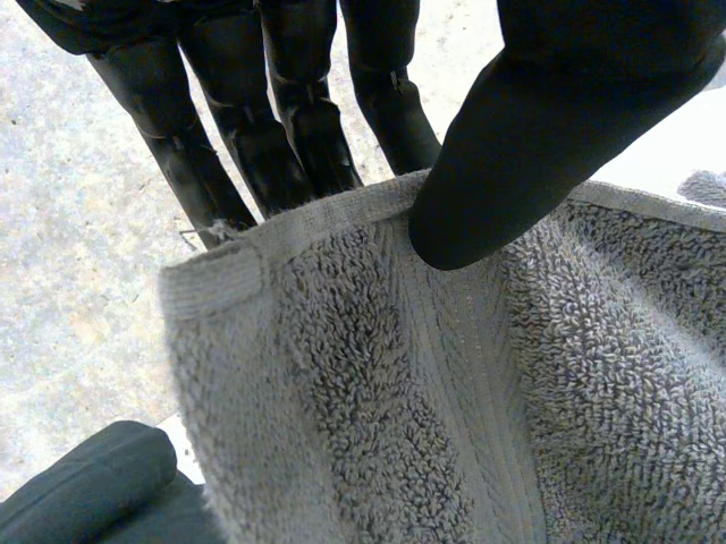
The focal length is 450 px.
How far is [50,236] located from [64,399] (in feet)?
0.623

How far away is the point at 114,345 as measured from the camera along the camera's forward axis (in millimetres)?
530

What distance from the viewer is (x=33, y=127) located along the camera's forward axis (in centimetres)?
47.5

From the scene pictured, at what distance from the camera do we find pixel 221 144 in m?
0.554

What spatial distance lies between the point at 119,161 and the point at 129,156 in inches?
0.49

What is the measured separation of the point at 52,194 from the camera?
0.489 meters

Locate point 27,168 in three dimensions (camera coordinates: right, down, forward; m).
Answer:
(-0.363, -0.116, 0.476)

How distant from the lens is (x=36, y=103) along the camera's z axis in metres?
0.474

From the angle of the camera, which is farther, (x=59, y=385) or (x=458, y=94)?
(x=458, y=94)

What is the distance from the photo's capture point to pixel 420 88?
0.669 m

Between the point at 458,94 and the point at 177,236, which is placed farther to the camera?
the point at 458,94

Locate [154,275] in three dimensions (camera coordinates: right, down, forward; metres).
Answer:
(-0.255, 0.000, 0.541)

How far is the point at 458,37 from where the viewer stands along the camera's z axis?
687 mm

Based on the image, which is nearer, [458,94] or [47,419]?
[47,419]

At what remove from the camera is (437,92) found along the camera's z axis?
68.2cm

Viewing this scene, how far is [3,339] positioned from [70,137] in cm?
23.4

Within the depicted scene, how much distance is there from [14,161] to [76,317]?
0.180 m

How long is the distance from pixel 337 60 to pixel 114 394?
1.708 feet

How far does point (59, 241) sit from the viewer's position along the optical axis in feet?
1.626

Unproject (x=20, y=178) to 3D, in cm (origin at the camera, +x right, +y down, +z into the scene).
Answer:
(-36.9, -10.5, 47.5)

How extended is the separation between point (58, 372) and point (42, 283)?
10.4 cm
